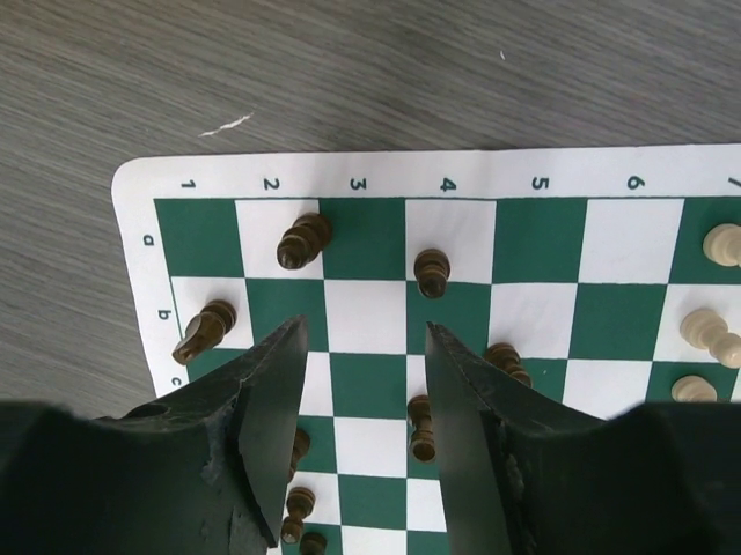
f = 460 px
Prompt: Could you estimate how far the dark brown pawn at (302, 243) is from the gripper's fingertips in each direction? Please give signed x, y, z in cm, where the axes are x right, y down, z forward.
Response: (-2.2, -3.0, 1.5)

